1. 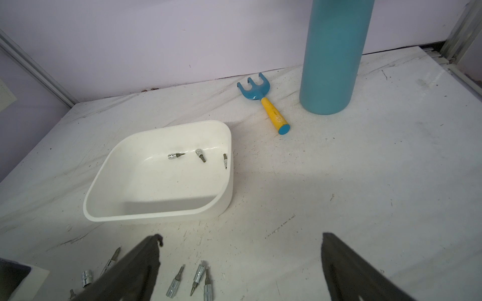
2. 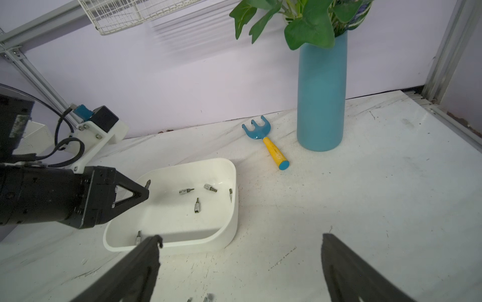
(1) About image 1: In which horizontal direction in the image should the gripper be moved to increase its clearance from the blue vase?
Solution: left
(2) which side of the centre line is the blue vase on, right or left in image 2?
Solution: right
